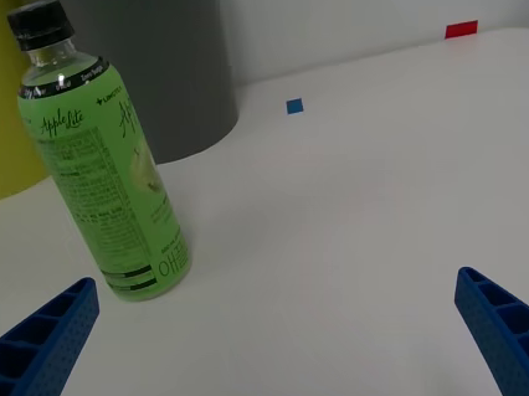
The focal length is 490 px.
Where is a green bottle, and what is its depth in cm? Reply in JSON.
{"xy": [99, 170], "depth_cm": 29.4}
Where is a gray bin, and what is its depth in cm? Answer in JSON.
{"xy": [144, 47], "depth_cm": 45.3}
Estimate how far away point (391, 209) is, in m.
0.381
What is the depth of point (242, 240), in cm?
38.5
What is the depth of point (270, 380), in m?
0.272
